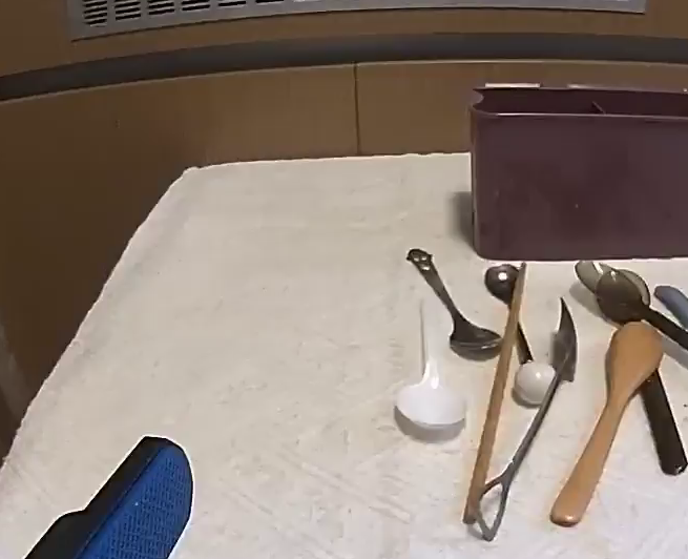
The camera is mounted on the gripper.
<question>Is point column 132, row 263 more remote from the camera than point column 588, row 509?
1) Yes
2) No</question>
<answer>1</answer>
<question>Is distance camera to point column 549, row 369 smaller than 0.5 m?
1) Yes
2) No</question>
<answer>1</answer>
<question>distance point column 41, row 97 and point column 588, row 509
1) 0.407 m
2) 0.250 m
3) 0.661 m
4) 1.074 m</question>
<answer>3</answer>
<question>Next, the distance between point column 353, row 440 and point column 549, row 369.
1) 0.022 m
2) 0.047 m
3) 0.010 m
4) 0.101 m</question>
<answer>4</answer>
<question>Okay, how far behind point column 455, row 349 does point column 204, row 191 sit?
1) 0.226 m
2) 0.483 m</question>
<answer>1</answer>
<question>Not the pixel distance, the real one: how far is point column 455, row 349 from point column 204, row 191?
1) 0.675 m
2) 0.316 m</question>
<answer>2</answer>
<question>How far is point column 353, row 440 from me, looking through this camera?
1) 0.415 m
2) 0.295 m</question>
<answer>2</answer>
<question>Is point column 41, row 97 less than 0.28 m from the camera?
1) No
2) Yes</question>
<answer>1</answer>
